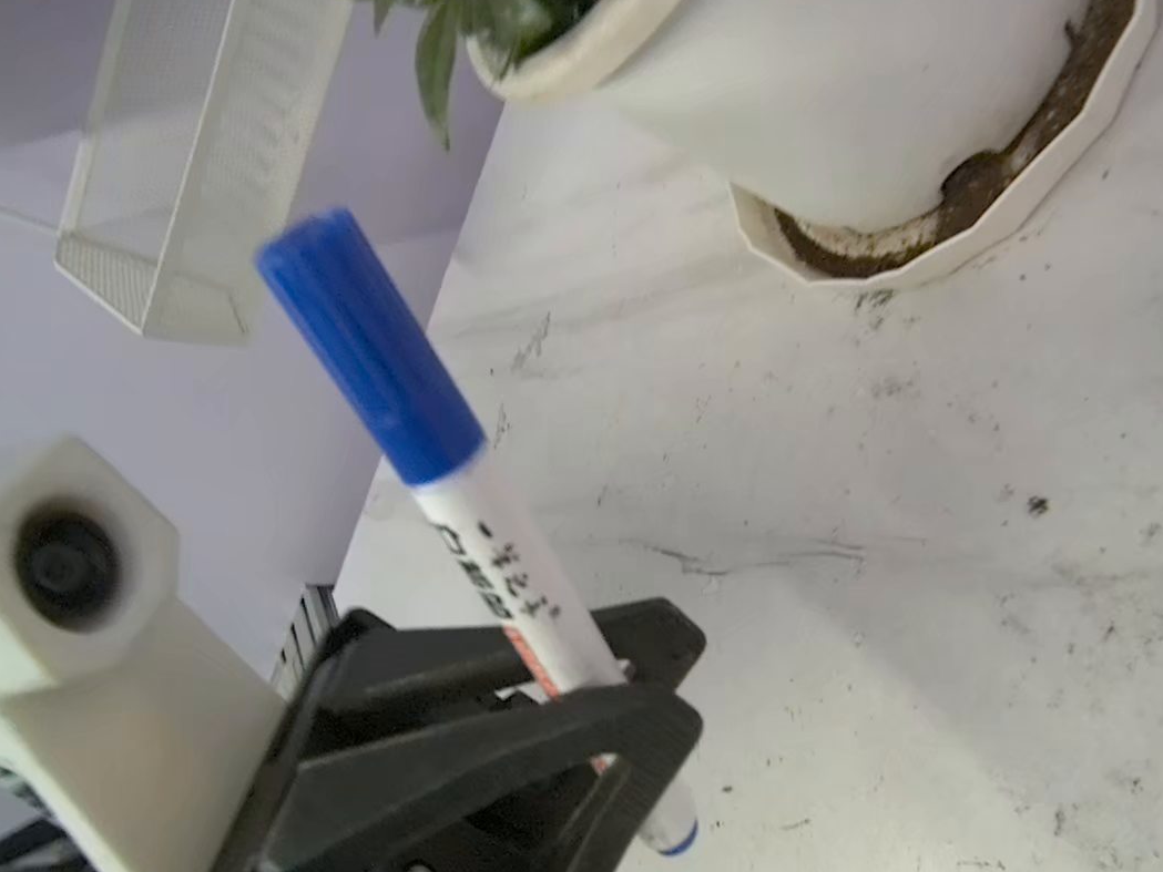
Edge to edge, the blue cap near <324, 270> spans 13 millimetres.
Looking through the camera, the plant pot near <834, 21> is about 175 millimetres away.
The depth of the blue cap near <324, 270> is 93 millimetres.
